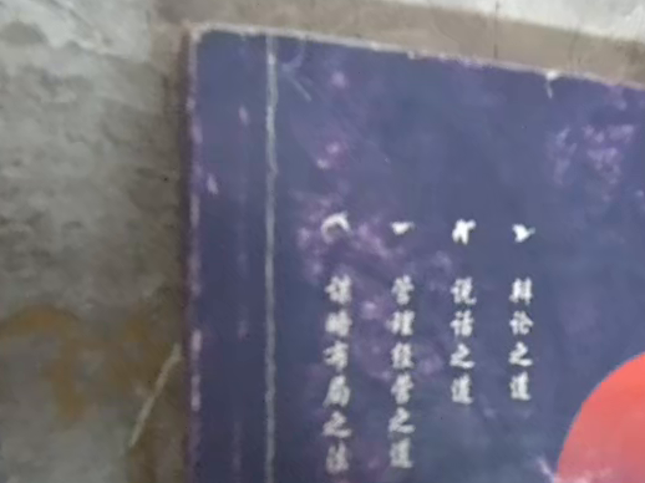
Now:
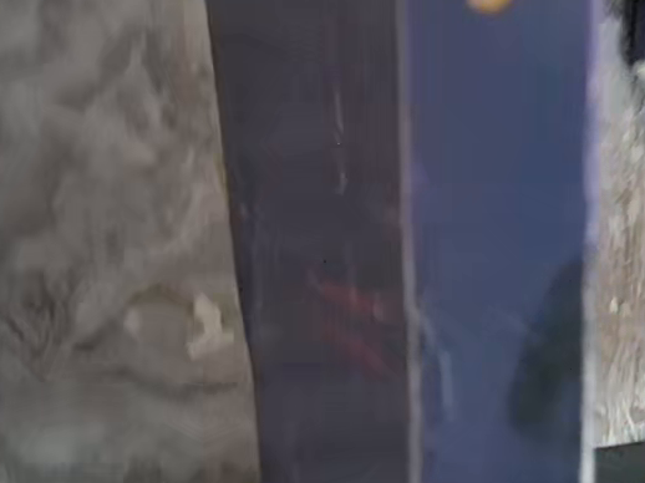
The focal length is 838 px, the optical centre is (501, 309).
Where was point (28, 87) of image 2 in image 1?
out of view
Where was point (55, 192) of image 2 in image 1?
out of view
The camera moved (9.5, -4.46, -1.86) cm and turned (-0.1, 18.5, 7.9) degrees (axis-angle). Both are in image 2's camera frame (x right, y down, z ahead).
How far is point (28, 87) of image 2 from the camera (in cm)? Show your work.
Same point in image 1: out of view, so can't triangulate
Depth ≈ 17.6 cm
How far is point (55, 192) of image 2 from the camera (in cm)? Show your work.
Same point in image 1: out of view, so can't triangulate
Depth ≈ 17.9 cm
